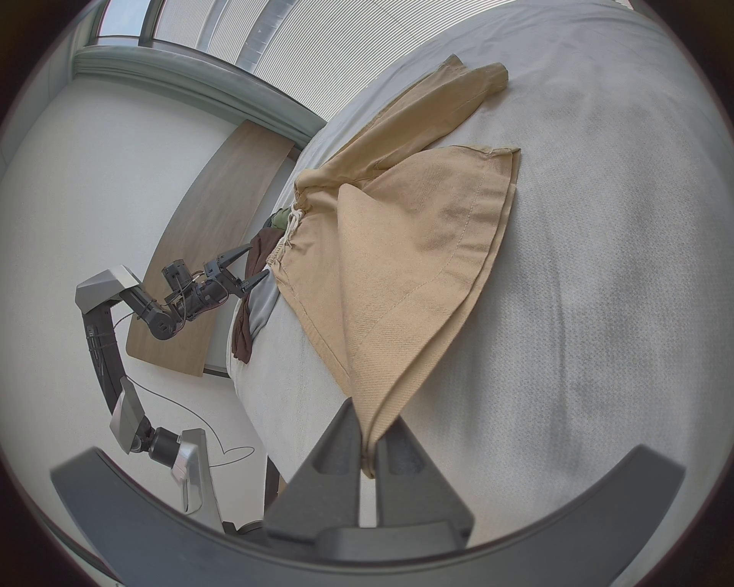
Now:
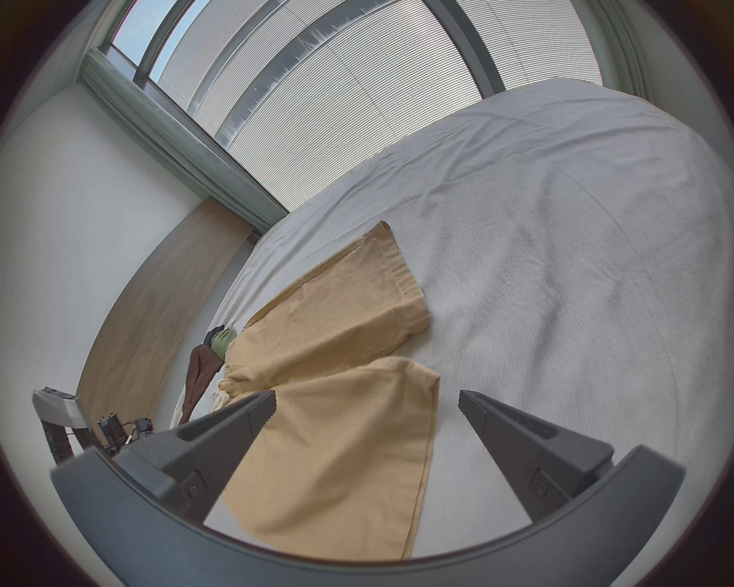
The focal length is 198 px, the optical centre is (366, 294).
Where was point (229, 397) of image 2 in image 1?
[297, 246]
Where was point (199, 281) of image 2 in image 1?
[248, 195]
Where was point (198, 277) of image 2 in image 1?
[247, 192]
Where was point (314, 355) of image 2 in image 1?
[406, 124]
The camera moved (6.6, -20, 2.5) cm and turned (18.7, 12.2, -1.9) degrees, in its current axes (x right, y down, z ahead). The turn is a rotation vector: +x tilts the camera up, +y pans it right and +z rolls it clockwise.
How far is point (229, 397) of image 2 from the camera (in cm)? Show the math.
In image 1: (297, 246)
Lens distortion: too large to triangulate
Depth ≈ 34.1 cm
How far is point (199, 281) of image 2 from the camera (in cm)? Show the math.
In image 1: (248, 195)
Lens distortion: too large to triangulate
Depth ≈ 88.8 cm
